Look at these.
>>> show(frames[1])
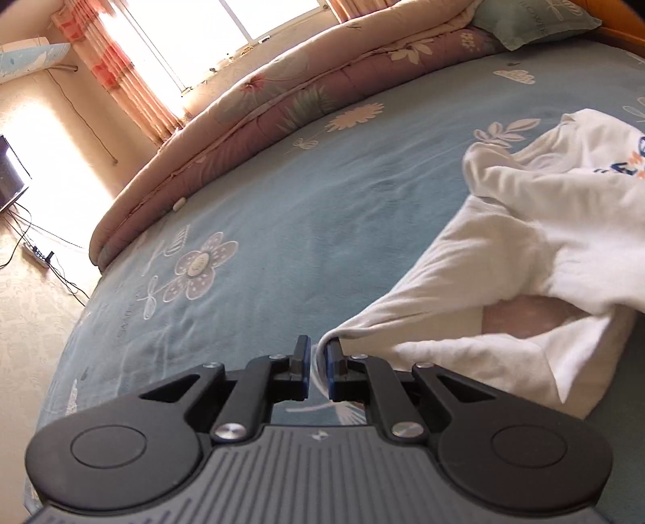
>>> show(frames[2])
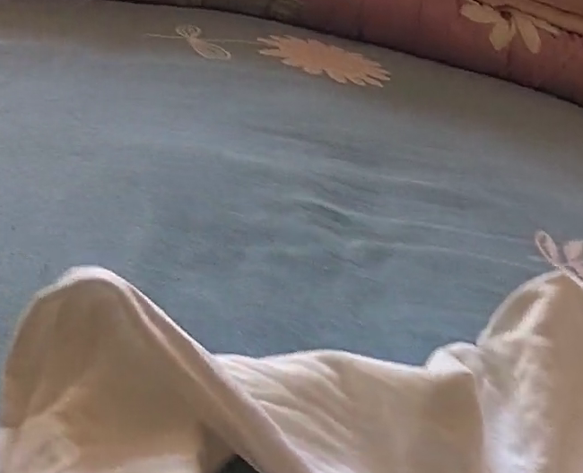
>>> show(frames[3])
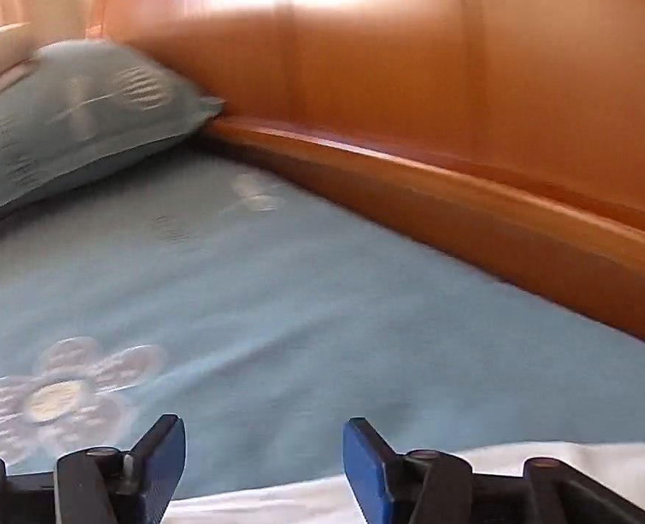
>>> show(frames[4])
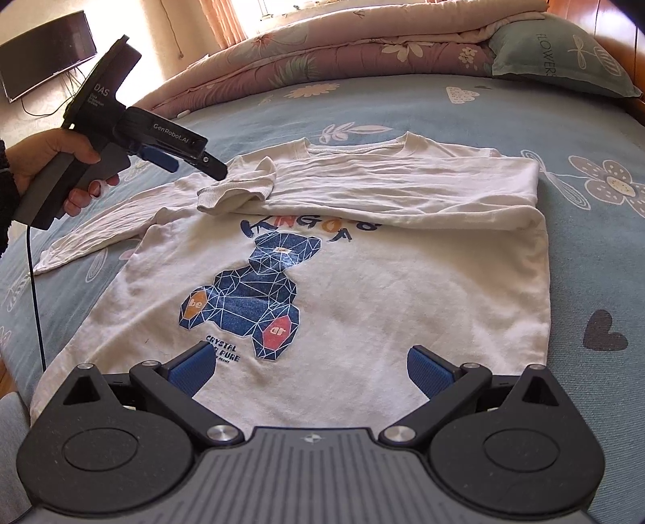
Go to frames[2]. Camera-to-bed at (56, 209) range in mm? 375 millimeters
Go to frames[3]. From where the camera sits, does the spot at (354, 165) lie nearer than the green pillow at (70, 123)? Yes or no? yes
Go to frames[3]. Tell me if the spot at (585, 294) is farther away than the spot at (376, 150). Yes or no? no
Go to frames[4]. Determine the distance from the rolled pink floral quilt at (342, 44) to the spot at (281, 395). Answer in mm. 941 millimeters
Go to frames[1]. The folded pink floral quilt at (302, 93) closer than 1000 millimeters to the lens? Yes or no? yes
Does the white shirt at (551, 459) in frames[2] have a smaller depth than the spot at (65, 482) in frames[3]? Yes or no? no
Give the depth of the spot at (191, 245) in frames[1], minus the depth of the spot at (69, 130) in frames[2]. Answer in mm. 124 millimeters
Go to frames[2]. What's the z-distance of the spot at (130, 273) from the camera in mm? 338 millimeters
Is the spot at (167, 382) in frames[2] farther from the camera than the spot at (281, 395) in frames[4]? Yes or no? yes
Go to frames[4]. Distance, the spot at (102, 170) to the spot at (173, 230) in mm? 136 millimeters
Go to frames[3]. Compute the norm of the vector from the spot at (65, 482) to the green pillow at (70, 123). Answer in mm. 709 millimeters
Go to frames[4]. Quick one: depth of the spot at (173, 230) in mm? 342 millimeters
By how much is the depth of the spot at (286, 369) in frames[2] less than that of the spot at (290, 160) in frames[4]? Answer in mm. 118 millimeters
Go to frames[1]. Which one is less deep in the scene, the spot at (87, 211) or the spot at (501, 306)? the spot at (501, 306)
